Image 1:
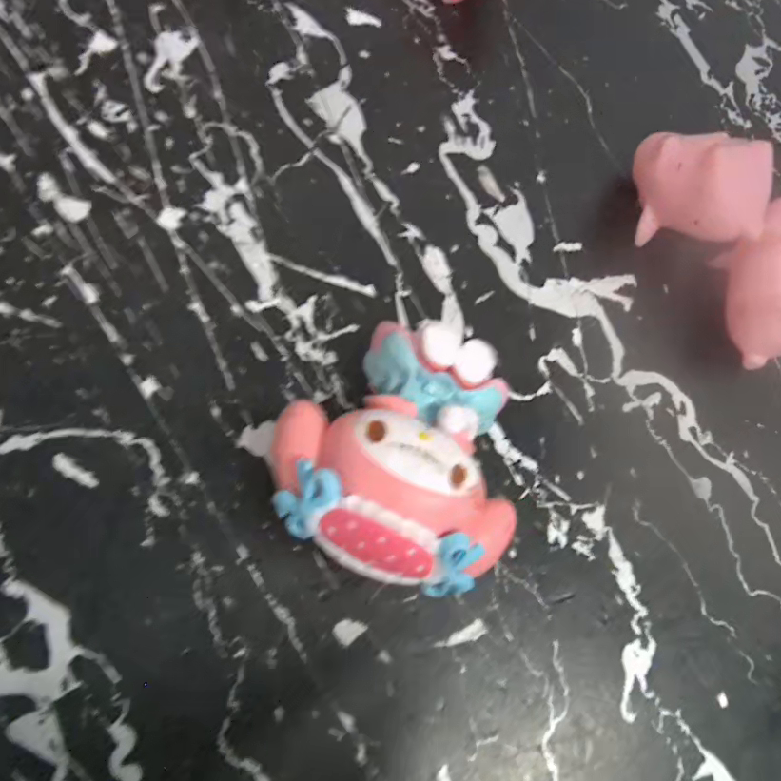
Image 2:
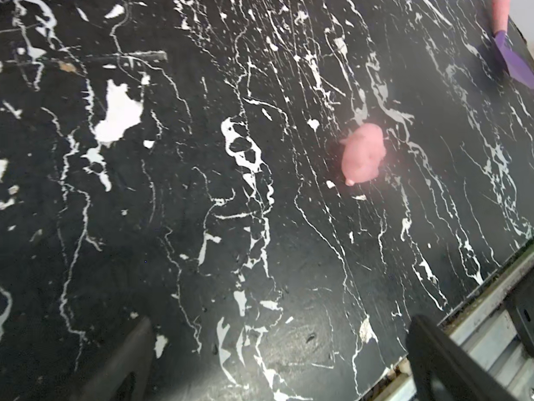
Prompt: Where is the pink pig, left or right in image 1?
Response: Right.

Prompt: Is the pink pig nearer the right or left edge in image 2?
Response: Right.

